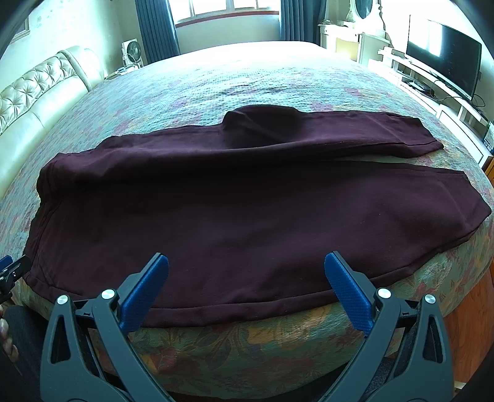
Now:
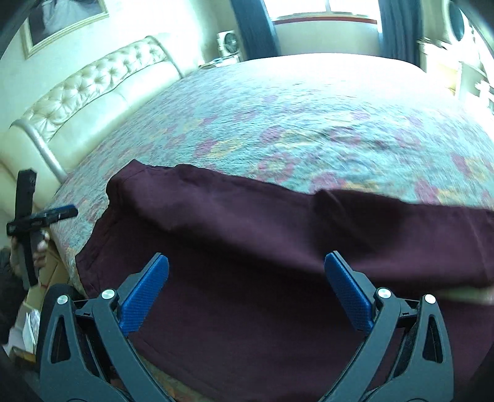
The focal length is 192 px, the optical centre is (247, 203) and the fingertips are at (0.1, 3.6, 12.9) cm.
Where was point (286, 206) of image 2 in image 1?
[201, 135]
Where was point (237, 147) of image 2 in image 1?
[151, 117]
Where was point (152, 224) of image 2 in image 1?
[86, 180]
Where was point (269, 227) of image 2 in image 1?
[190, 149]
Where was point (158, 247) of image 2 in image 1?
[93, 203]
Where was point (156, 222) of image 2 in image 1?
[89, 174]
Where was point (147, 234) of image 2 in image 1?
[83, 199]
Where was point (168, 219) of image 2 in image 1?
[100, 168]
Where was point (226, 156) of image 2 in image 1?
[143, 124]
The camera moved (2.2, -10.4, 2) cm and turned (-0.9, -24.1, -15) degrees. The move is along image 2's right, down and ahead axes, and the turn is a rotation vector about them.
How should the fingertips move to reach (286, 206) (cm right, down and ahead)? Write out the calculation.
In image 1: (201, 135)
Lens distortion: too large to triangulate
Estimated depth ~ 23.2 cm
Right of the camera = (x - centre x) * depth / focal length = (286 - 247) * 23.2 / 192 = 4.7 cm
Down from the camera = (y - centre y) * depth / focal length = (206 - 203) * 23.2 / 192 = 0.4 cm
From the fingertips = (right, down, depth) - fingertips = (4.7, 0.4, 23.2) - (0.1, 3.6, 12.9) = (4.6, -3.2, 10.3) cm
If I closed now, would that point be between the fingertips? no
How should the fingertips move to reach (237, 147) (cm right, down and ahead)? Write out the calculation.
In image 1: (151, 117)
Lens distortion: too large to triangulate
Estimated depth ~ 34.2 cm
Right of the camera ~ -1.9 cm
Down from the camera ~ -10.1 cm
From the fingertips = (right, down, depth) - fingertips = (-1.9, -10.1, 34.2) - (0.1, 3.6, 12.9) = (-2.0, -13.7, 21.3) cm
If I closed now, would that point be between the fingertips? no
